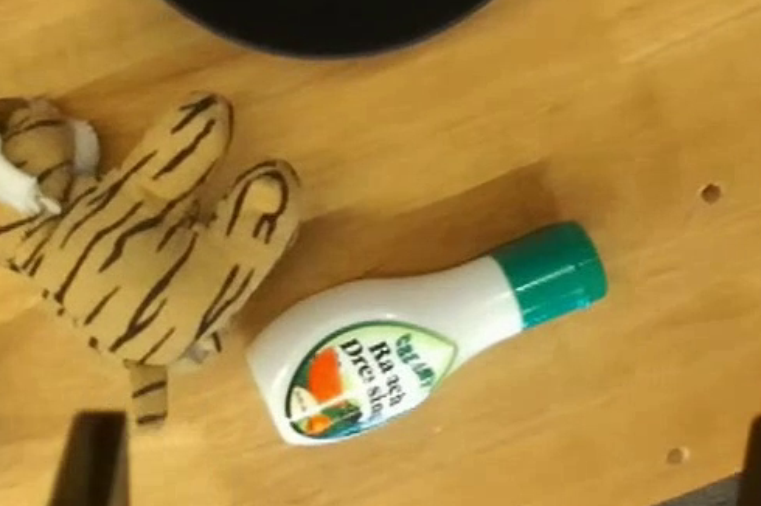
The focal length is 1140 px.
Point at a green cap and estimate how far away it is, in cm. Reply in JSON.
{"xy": [555, 272], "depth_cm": 45.3}
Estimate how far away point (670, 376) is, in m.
0.527
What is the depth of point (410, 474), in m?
0.532
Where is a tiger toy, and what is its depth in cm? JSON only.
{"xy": [146, 264], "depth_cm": 39.0}
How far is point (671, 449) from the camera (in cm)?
54.5
